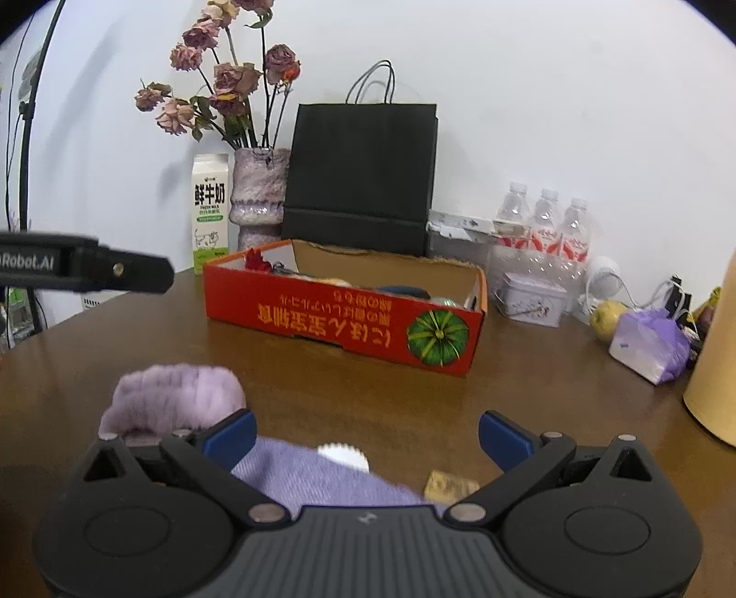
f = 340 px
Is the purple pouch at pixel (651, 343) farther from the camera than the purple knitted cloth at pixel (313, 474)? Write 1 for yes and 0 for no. 1
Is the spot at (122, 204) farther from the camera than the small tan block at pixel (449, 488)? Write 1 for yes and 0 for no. 1
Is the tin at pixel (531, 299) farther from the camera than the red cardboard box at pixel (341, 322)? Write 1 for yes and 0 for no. 1
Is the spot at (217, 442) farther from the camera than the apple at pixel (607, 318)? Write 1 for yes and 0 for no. 0
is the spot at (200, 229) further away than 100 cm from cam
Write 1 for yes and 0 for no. 0
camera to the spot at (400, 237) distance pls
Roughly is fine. Roughly 0.53 m from the viewpoint.
